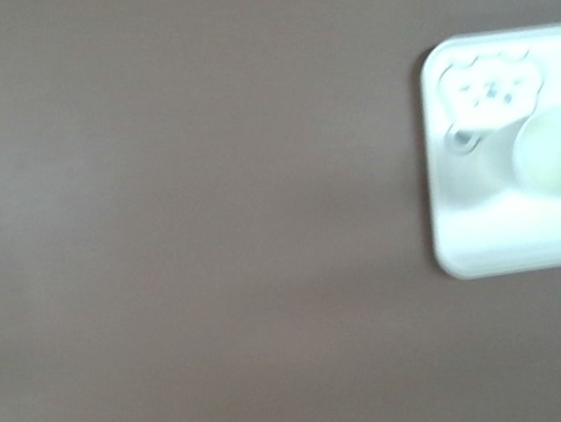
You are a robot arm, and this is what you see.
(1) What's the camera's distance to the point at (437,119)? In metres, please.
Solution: 0.531 metres
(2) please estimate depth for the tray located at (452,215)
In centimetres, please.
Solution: 53.6 centimetres
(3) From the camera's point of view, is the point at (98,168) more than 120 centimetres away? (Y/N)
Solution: N
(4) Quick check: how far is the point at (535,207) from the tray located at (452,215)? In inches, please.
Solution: 3.3 inches
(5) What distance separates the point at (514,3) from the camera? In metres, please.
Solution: 0.539 metres
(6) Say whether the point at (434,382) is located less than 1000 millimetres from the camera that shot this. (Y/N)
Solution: Y
